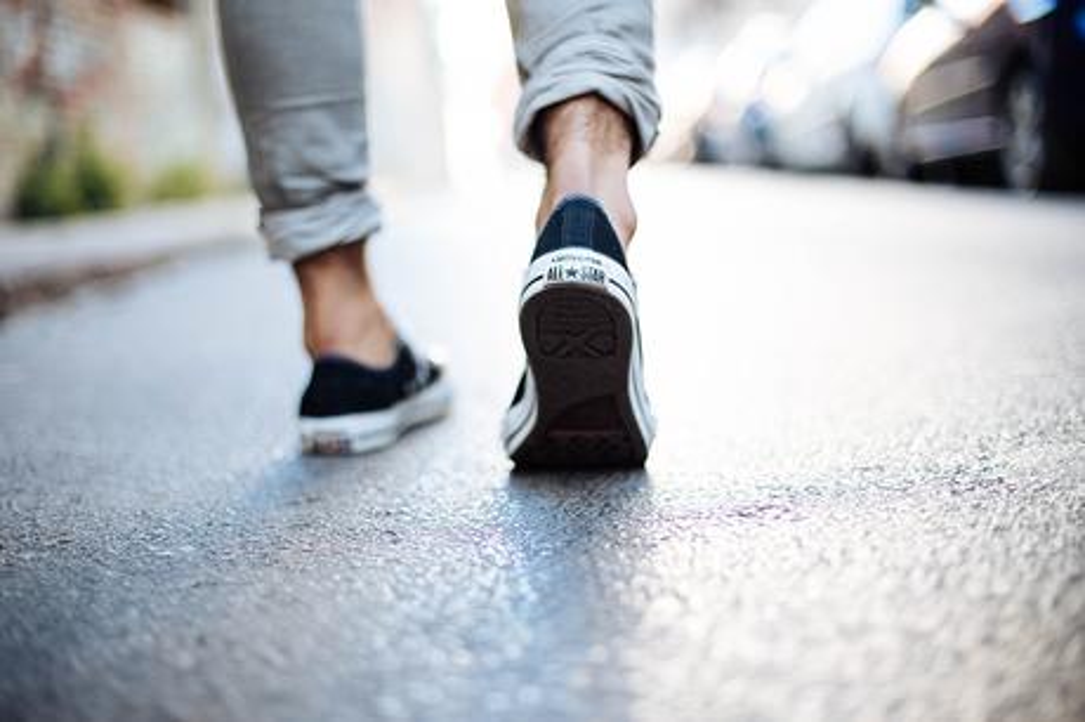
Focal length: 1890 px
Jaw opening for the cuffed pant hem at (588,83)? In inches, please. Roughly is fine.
4 in
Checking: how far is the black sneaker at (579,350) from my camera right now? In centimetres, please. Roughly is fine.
131 cm
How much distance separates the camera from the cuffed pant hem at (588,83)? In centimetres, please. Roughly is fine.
137 cm
